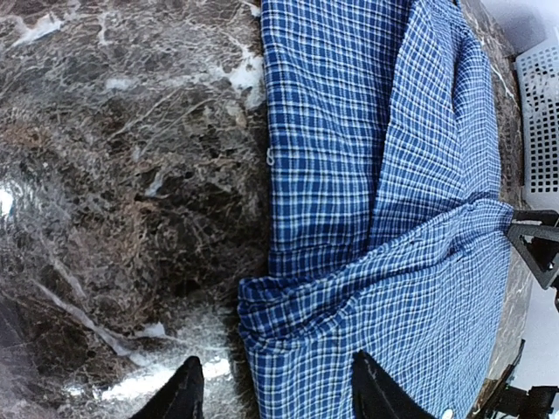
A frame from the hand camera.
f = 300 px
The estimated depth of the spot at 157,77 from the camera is 10.0 centimeters.
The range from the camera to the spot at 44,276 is 8.2 centimeters.
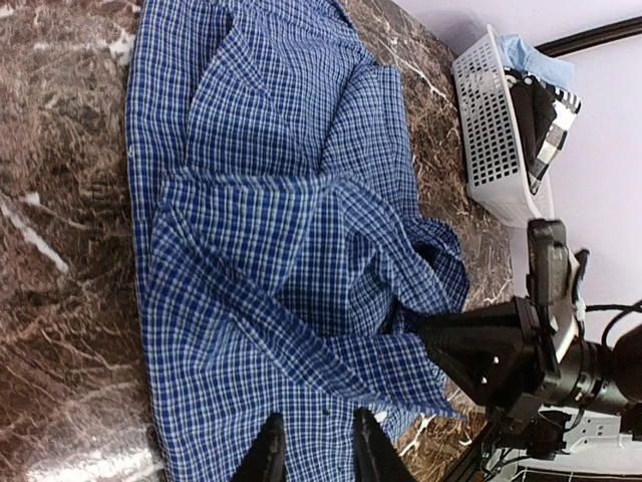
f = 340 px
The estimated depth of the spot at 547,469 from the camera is 58.5 centimeters.
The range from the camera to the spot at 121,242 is 16.7 centimeters.
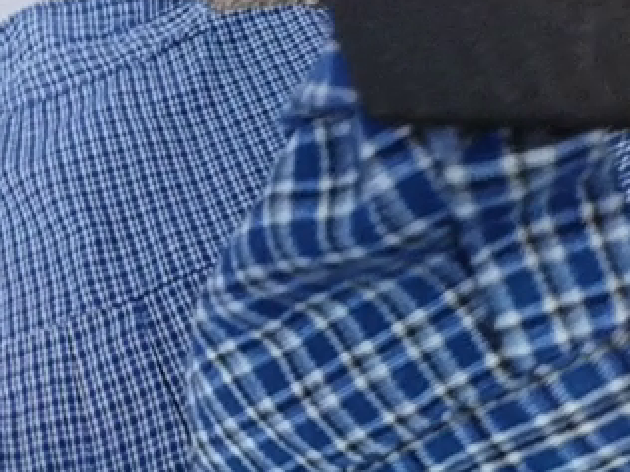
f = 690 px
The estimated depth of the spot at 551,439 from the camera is 6.3 centimeters.
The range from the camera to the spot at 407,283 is 6.6 centimeters.
